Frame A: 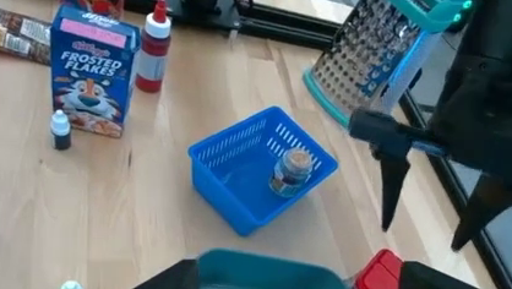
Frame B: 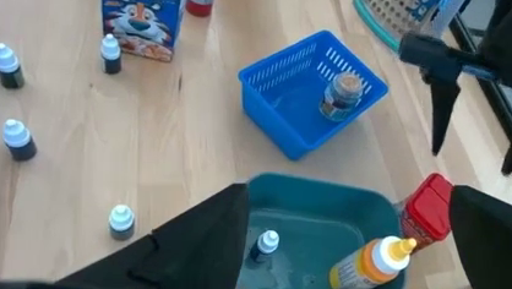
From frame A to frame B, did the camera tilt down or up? Down
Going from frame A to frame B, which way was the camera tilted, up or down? Down
